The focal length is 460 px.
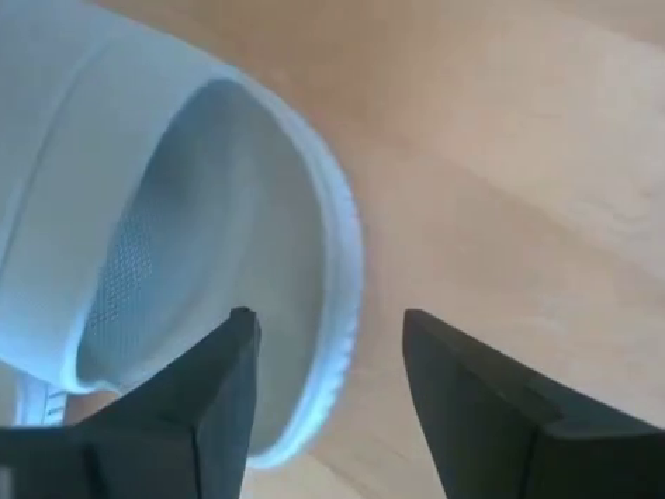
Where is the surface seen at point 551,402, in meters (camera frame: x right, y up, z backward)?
(0.030, -0.021, -0.066)

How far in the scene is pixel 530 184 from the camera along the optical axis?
12.3 cm

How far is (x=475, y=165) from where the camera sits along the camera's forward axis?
12.6 centimetres

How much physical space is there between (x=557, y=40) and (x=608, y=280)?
62 mm

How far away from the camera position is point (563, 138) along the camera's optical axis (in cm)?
12.1

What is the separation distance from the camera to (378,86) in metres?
0.133

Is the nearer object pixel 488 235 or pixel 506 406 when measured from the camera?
pixel 506 406

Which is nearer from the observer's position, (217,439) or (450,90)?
(217,439)

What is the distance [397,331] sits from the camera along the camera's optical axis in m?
0.133

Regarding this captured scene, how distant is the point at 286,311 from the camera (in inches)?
4.93

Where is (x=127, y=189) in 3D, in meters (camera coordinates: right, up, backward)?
(-0.043, 0.013, -0.094)

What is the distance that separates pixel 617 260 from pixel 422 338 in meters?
0.059

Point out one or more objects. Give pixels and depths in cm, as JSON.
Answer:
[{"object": "grey-beige slide", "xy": [59, 165], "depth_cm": 9.3}]

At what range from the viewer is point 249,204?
123 millimetres

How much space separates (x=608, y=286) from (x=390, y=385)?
62 mm

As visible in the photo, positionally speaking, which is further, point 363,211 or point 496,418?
point 363,211

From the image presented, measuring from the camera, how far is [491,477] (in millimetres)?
71

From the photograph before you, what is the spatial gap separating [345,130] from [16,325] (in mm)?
99
